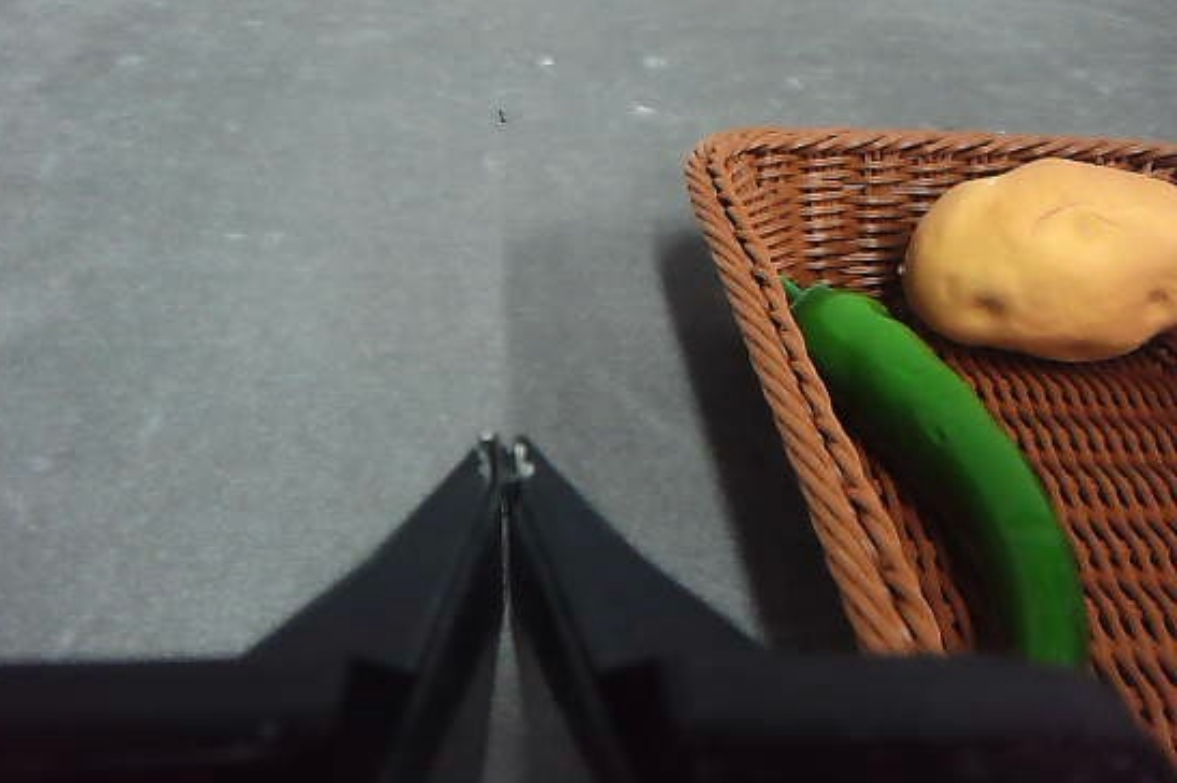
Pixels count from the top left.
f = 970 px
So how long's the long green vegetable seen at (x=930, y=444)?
12.5 centimeters
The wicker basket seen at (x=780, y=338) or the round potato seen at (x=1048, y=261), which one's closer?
the wicker basket
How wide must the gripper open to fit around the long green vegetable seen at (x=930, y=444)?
3.1 centimeters
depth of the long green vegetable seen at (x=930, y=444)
25.9 centimeters
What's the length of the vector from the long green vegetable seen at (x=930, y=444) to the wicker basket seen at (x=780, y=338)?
5.0 centimeters
